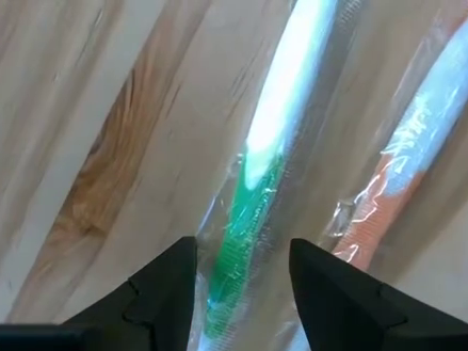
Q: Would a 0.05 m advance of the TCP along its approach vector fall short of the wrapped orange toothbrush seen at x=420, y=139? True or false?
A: false
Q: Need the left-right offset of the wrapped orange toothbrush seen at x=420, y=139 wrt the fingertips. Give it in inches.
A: 2.4 in right
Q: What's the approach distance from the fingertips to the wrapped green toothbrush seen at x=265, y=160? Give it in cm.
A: about 0.8 cm
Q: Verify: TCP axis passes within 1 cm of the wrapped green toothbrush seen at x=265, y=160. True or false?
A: false
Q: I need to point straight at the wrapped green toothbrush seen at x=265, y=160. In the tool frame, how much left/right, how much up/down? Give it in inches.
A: 0.3 in right; 1.1 in up
